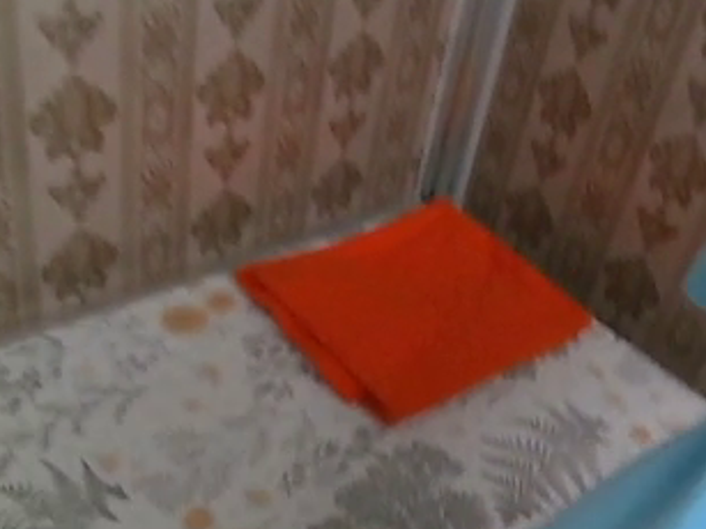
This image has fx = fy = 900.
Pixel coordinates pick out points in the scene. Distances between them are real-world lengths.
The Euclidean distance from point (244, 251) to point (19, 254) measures 22.3cm.
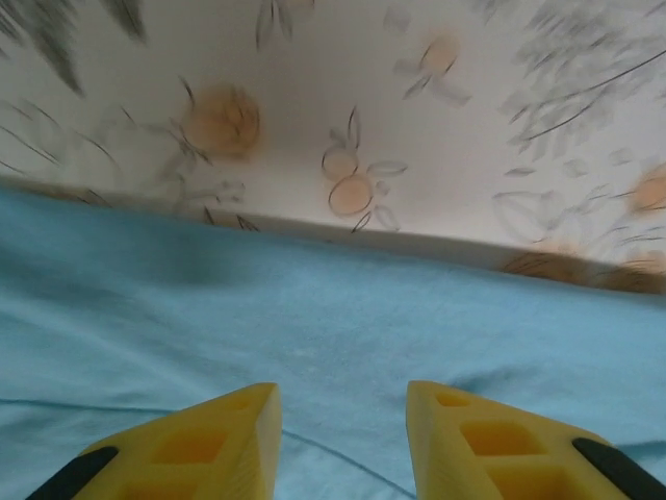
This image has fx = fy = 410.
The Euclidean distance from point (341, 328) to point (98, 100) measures 8.5cm.
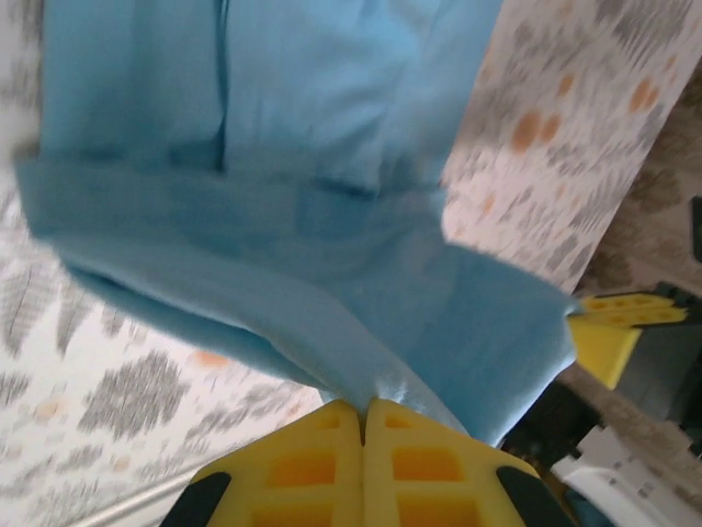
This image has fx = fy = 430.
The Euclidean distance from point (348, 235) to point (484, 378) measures 11.0cm.
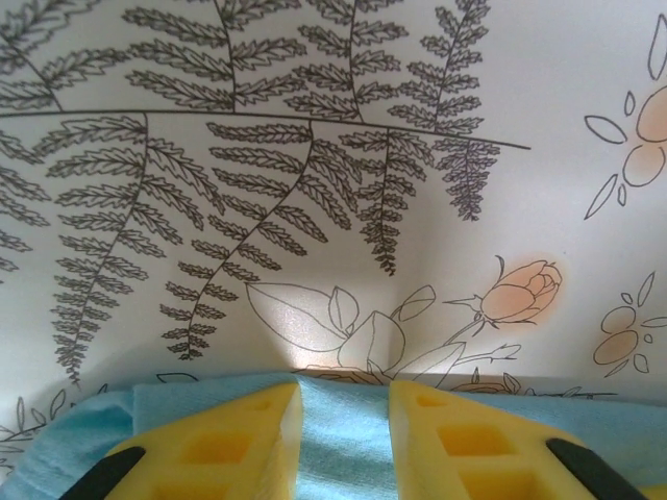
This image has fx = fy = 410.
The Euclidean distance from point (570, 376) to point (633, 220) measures 4.6cm.
